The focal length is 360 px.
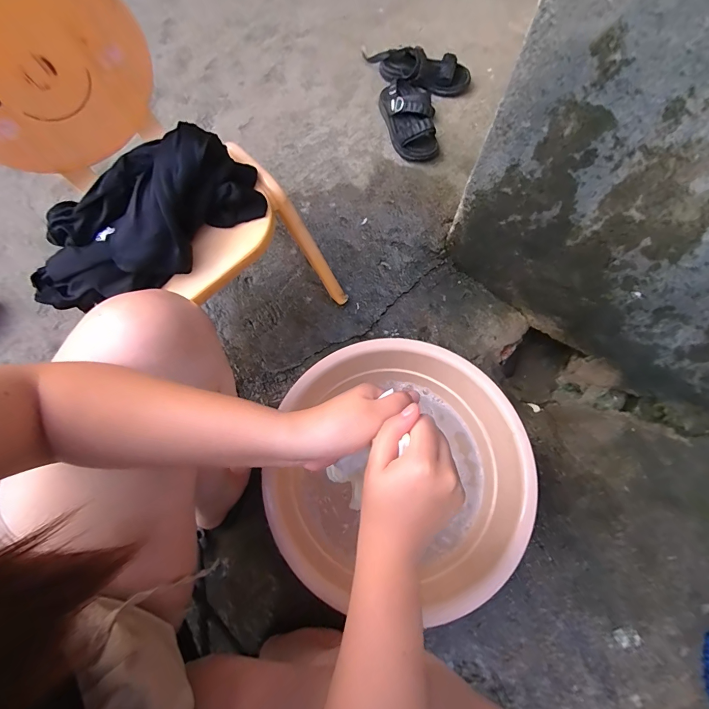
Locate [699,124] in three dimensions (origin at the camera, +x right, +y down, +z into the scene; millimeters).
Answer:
(402, -268, 414)

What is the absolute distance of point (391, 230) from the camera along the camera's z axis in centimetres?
84.0

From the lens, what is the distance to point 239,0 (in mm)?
972

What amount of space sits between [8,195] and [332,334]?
35.59 inches

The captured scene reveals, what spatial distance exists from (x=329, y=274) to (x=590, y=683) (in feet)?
2.750

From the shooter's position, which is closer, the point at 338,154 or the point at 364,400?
the point at 364,400

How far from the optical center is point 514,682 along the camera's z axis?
57.3cm

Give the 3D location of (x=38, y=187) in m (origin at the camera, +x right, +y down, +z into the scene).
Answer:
(-0.790, -0.419, 0.891)

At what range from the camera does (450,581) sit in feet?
1.838

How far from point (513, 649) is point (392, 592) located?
51.7cm

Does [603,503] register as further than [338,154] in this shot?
No

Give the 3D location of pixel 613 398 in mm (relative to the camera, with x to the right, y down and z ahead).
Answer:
(597, 102, 821)

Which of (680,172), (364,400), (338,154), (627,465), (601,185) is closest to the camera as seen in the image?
(364,400)

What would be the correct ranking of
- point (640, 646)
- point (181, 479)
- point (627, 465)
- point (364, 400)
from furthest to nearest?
point (627, 465) > point (640, 646) > point (181, 479) > point (364, 400)

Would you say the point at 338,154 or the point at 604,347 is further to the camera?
the point at 338,154

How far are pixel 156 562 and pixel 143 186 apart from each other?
0.448 metres

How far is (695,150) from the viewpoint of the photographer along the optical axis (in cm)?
43.3

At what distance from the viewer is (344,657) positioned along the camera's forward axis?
0.253 m

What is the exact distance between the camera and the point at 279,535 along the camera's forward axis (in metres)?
0.545

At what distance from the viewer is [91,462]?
28.9 cm

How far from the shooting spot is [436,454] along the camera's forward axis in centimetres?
27.0

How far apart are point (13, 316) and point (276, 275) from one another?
59.6cm

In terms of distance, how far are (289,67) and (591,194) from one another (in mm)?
828
